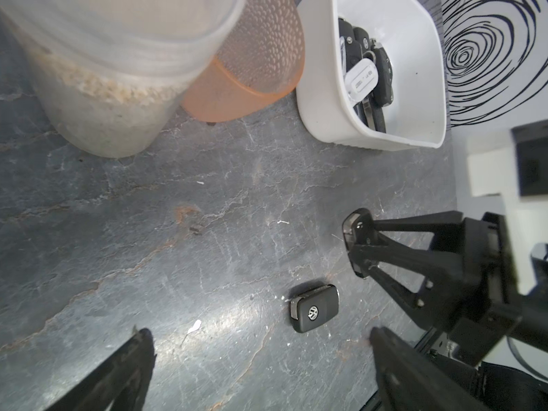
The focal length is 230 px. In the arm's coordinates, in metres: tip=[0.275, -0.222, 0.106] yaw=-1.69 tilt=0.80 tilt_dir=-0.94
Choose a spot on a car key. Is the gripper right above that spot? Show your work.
Car key: pixel (313, 307)
Where the gripper would land: (183, 283)
Gap right in the picture ≈ 0.122 m
Gap up in the picture ≈ -0.037 m
Picture right, in the arm's axes = (cos(yaw), sin(yaw)) = (cos(-1.69), sin(-1.69)) = (-0.119, -0.993)
Picture up, in the arm's axes = (-sin(yaw), cos(yaw)) = (0.993, -0.119)
Move = gap right × picture right + gap up × picture up = 0.122 × (-0.119, -0.993) + (-0.037) × (0.993, -0.119) = (-0.051, -0.117) m
New position = tip + move = (0.275, -0.222) + (-0.051, -0.117) = (0.224, -0.339) m
Distance to move = √((-0.051)² + (-0.117)²) = 0.128 m
Lined up (within 0.02 m)? 0.128 ≥ 0.02, so no
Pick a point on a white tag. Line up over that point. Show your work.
White tag: pixel (361, 79)
Where the gripper would land: (183, 283)
Gap right in the picture ≈ 0.165 m
Gap up in the picture ≈ 0.181 m
Picture right, in the arm's axes = (cos(yaw), sin(yaw)) = (cos(-1.69), sin(-1.69)) = (-0.119, -0.993)
Picture up, in the arm's axes = (-sin(yaw), cos(yaw)) = (0.993, -0.119)
Move = gap right × picture right + gap up × picture up = 0.165 × (-0.119, -0.993) + 0.181 × (0.993, -0.119) = (0.160, -0.185) m
New position = tip + move = (0.275, -0.222) + (0.160, -0.185) = (0.435, -0.407) m
Distance to move = √(0.160² + (-0.185)²) = 0.245 m
Already lined up (within 0.02 m)? 0.245 ≥ 0.02, so no
